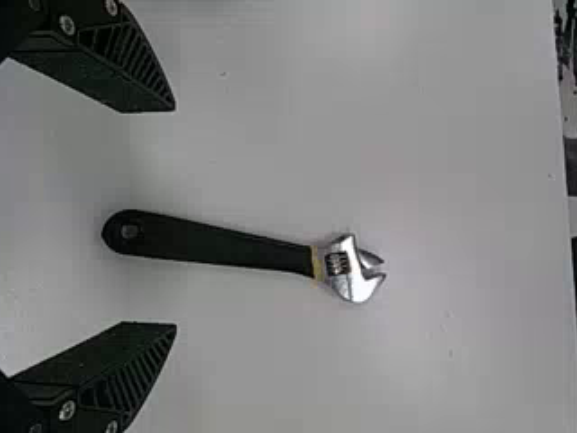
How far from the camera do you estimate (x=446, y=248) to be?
0.339m

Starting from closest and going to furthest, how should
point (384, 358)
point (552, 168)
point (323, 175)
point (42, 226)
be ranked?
point (42, 226) → point (323, 175) → point (384, 358) → point (552, 168)

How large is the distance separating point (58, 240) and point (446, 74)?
0.319 m

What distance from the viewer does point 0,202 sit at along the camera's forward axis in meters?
0.200

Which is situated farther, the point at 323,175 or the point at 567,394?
the point at 567,394

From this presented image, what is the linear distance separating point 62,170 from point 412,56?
26.8 cm

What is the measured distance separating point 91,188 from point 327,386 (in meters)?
0.205

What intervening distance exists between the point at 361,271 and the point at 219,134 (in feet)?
0.455

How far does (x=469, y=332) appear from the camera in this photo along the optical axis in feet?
1.163

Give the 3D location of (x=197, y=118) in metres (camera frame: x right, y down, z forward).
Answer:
(-0.055, -0.060, 0.241)

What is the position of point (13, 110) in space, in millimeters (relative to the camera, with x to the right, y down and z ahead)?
(-135, -52, 202)

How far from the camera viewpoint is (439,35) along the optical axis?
332mm

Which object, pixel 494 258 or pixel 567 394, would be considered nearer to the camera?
pixel 494 258

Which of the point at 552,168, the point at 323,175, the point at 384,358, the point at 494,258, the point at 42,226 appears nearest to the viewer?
the point at 42,226

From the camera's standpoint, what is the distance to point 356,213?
11.60 inches

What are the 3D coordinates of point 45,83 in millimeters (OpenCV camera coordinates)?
(-123, -68, 207)

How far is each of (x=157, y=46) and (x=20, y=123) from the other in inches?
3.24

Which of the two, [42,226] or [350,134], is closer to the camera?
[42,226]

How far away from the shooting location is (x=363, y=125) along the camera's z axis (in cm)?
29.6

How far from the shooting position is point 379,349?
307 millimetres

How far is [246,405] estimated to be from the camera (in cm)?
25.8

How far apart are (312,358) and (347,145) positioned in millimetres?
157

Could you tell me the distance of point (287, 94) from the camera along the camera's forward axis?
0.268m
